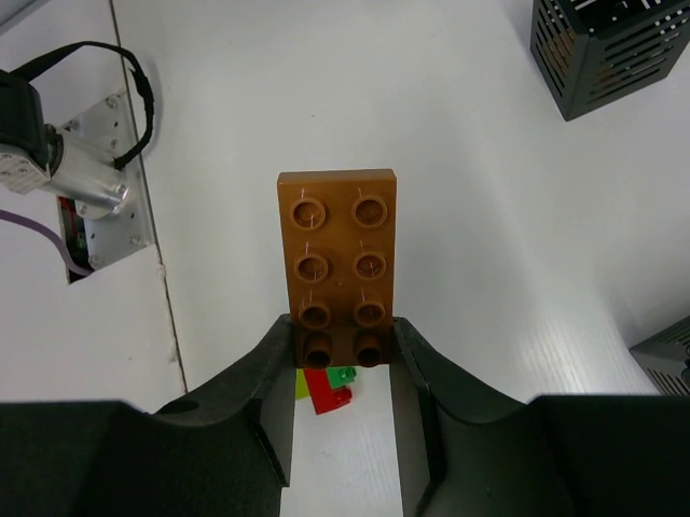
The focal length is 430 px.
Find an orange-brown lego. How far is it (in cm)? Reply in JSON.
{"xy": [336, 212], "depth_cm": 11.3}
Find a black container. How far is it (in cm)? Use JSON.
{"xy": [599, 51], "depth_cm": 24.6}
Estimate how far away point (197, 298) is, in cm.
42.6
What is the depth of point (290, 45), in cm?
43.4
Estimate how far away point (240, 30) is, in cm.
45.9
